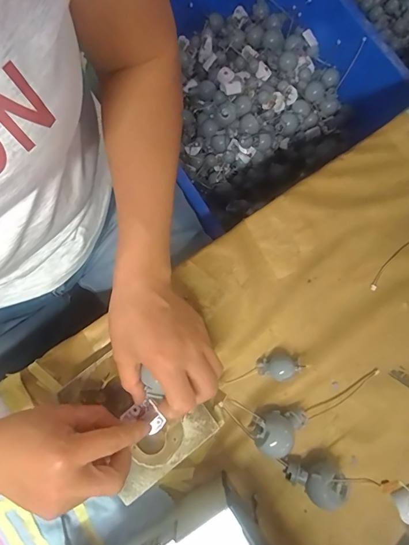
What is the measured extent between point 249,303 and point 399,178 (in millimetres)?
219

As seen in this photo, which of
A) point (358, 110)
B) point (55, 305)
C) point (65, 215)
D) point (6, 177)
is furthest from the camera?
point (358, 110)

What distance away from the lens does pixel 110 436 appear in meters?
0.283

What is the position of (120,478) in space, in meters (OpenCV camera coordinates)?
(-0.062, 0.152, 0.278)

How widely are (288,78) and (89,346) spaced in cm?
62.6

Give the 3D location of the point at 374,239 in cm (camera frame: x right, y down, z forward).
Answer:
(17.9, -3.5, 39.8)

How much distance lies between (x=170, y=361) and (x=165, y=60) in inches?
9.06

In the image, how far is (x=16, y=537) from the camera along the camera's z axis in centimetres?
33.9

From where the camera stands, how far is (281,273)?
38.7cm

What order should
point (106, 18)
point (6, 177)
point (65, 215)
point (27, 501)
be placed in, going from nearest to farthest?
point (6, 177)
point (106, 18)
point (27, 501)
point (65, 215)

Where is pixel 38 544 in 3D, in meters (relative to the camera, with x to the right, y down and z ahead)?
(-0.149, 0.243, 0.337)

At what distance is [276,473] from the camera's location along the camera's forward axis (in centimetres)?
35.5

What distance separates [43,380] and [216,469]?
0.185 meters

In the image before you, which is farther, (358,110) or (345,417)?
(358,110)

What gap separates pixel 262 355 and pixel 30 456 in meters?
0.215

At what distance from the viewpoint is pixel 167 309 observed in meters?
0.299

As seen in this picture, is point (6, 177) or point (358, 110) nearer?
point (6, 177)

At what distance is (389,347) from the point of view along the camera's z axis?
0.380 meters

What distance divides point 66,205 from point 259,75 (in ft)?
1.797

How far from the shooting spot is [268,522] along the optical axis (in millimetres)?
351

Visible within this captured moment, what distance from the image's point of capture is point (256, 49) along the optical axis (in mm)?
737

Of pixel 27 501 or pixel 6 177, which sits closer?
pixel 6 177

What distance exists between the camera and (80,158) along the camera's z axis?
1.107 ft
